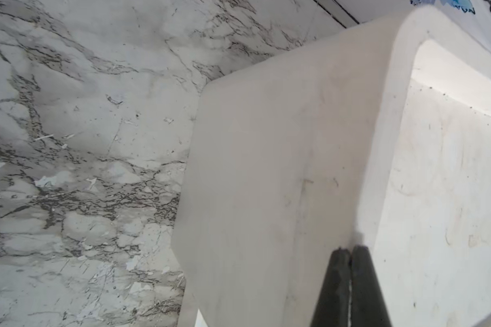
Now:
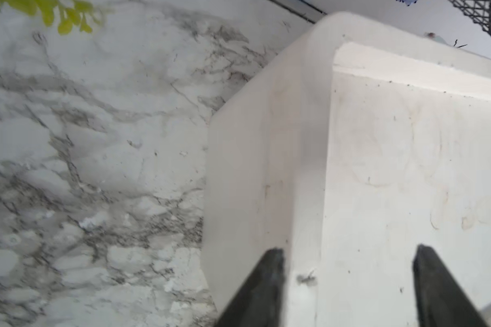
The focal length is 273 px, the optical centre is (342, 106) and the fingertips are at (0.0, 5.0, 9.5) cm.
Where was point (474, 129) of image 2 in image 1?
[488, 149]
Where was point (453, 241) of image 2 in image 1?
[461, 258]
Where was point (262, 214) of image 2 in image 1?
[295, 209]
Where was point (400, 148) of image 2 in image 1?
[430, 158]
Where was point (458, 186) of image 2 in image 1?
[470, 203]
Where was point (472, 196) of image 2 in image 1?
[479, 214]
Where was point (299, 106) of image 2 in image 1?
[375, 100]
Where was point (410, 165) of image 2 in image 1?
[437, 177]
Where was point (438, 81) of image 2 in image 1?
[475, 93]
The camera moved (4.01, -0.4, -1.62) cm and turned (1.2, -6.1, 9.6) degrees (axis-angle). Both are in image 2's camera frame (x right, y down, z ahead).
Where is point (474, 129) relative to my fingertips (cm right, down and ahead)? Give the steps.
In image 1: (488, 149)
Lens distortion: small
With the camera's turn undone = (488, 149) rotated by (-1.2, 6.1, -9.6) degrees = (534, 129)
Disparity in x = 534 - 474 = 60 px
Pixels from centre = 534 - 342 = 192 px
Depth = (focal length * move right - pixels from centre * move ahead) / disparity = (273 * 4.01 - 192 * (-1.62)) / 60 = (1094.73 - (-311.04)) / 60 = 1405.77 / 60 = 23.4 cm
Right of the camera = (x - centre x) * depth / focal length = (474 - 342) * 23.4 / 273 = 11.3 cm
Down from the camera = (y - centre y) * depth / focal length = (129 - 106) * 23.4 / 273 = 2.0 cm
Offset = (right, down, depth) - fingertips = (11.3, 2.0, 23.4) - (0.0, 5.0, 9.5) = (11.3, -3.0, 13.9) cm
Between the fingers? no
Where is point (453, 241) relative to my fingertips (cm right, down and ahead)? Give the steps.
In image 1: (461, 258)
Lens distortion: small
With the camera's turn undone = (461, 258) rotated by (-1.2, 6.1, -9.6) degrees = (526, 249)
Disparity in x = 526 - 453 = 73 px
Pixels from centre = 526 - 342 = 184 px
Depth = (focal length * move right - pixels from centre * move ahead) / disparity = (273 * 4.01 - 184 * (-1.62)) / 73 = (1094.73 - (-298.08)) / 73 = 1392.81 / 73 = 19.1 cm
Right of the camera ~ 7.7 cm
Down from the camera ~ 8.8 cm
Offset = (right, down, depth) - fingertips = (7.7, 8.8, 19.1) - (0.0, 5.0, 9.5) = (7.7, 3.8, 9.6) cm
Between the fingers? no
